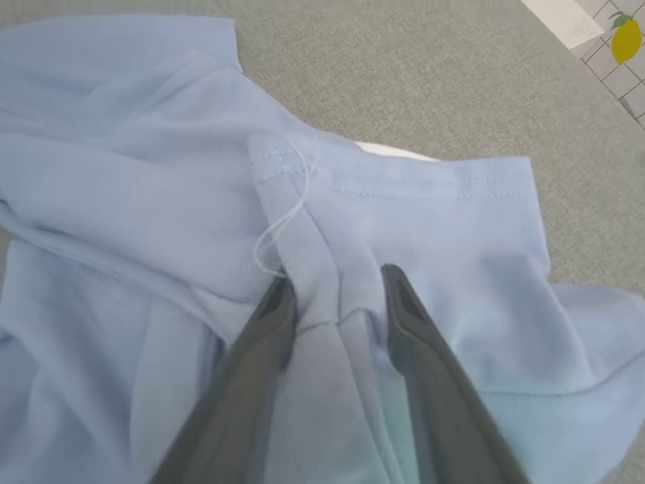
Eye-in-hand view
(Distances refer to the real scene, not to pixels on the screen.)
The spot at (392, 23) lies at a distance from the spot at (126, 83) of about 16.1 centimetres.
The spot at (281, 50) lies at a distance from the spot at (471, 113) of about 11.8 centimetres.
The spot at (428, 186) lies at a distance from the spot at (234, 61) of about 12.5 centimetres.
The camera's distance to the spot at (281, 50) comes out to 19.1 centimetres.
Comparing how far the spot at (445, 185) and the spot at (392, 23) are from the camera, the farther is the spot at (392, 23).
